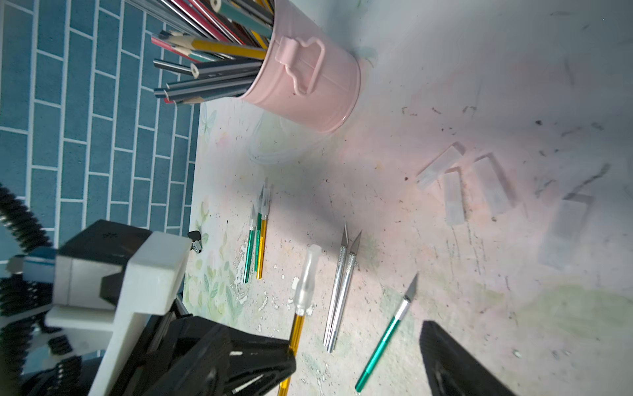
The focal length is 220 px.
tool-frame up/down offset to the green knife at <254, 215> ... 10 centimetres down
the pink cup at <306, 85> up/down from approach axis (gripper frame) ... 9 centimetres up
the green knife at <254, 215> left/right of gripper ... left
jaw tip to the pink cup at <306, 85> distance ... 19 centimetres
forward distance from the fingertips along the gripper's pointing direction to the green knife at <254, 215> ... 28 centimetres
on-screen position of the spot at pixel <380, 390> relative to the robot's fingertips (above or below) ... below
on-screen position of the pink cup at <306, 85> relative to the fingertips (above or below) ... above
